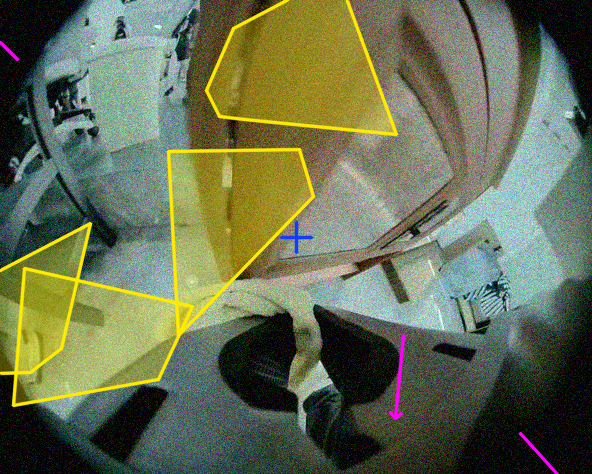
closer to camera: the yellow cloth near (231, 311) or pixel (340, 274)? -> The closer one is the yellow cloth near (231, 311).
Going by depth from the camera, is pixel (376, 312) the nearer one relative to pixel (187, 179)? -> No
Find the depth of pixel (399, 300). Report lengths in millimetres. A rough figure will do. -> 807 mm.
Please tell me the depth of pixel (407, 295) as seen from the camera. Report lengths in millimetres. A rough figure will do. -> Somewhere near 762 mm.
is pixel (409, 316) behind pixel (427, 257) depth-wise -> No
